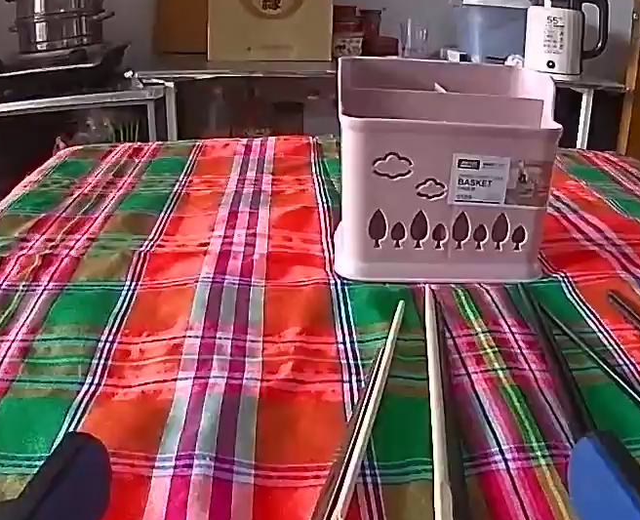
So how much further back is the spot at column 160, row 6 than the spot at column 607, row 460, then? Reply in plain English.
The gap is 147.6 centimetres.
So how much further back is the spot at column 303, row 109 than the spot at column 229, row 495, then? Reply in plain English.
The gap is 141.5 centimetres.
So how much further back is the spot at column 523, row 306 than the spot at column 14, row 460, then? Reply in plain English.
The gap is 13.2 centimetres.
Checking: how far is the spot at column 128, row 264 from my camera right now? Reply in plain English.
The camera is 41.0 centimetres from the spot at column 128, row 264.
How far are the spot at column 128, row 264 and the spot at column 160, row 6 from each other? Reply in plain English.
140.7 centimetres or so.
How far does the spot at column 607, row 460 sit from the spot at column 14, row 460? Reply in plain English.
About 24.6 centimetres, straight-line.
